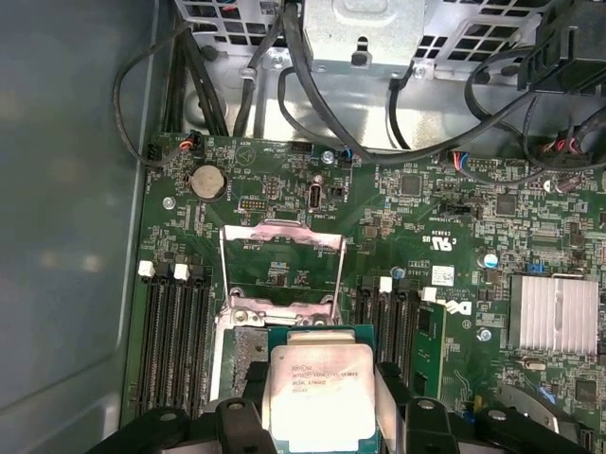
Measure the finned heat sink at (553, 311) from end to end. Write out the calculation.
Actual size ≈ 4.1 cm
Edges: (552, 351), (555, 277)
Size in pixels = √((555 - 552)² + (351 - 277)²) = 74 px
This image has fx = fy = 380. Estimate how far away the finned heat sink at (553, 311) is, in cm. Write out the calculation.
Distance from the camera = focal length × actual size / size in pixels = 380 × 4.1 / 74 = 21.1 cm
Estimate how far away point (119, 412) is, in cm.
22.2
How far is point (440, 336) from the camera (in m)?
0.190
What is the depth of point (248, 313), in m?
0.219
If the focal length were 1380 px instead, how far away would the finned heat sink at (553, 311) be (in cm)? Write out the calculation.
Distance from the camera = focal length × actual size / size in pixels = 1380 × 4.1 / 74 = 76.5 cm
